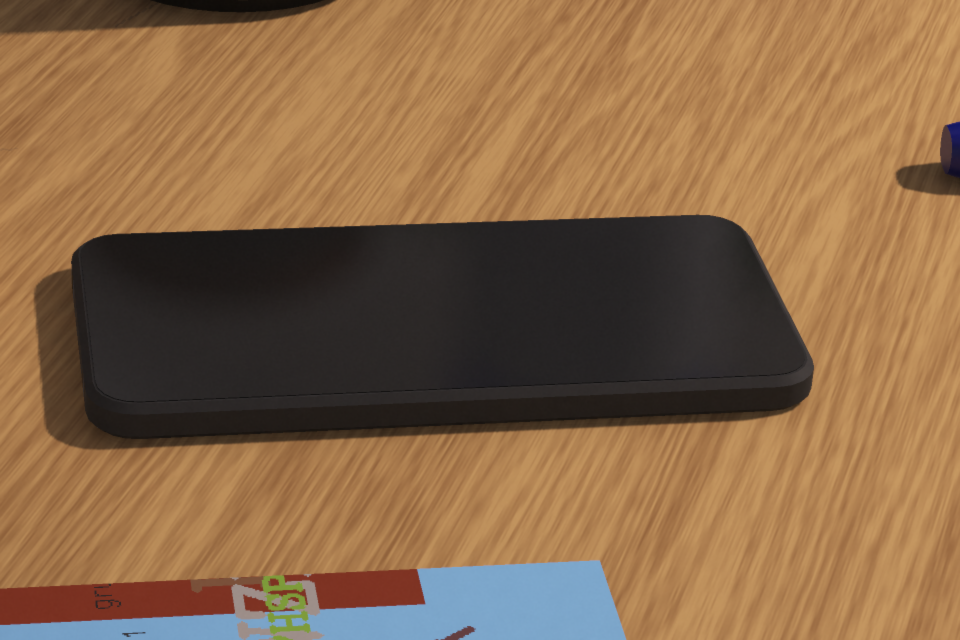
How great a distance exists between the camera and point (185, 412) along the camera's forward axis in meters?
0.573

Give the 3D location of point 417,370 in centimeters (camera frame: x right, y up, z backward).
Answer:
(-1.2, -1.0, -58.7)

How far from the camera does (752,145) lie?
698 millimetres

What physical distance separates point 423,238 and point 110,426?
92 millimetres

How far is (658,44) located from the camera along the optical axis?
2.437ft

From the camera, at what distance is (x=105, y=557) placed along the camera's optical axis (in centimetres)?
54.2

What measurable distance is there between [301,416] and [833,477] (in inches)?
4.05

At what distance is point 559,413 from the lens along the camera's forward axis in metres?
0.587

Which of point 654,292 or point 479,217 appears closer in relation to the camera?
point 654,292

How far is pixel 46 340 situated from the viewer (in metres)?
0.605

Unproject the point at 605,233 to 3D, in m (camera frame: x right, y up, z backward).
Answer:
(0.027, 0.018, -0.640)

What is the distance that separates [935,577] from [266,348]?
13.8 centimetres

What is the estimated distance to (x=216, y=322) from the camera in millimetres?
599

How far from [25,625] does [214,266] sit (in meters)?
0.138

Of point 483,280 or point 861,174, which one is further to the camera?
point 861,174

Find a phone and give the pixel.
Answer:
(429, 326)

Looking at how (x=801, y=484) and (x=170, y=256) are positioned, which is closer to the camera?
(x=801, y=484)

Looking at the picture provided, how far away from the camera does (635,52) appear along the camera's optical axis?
2.422 ft
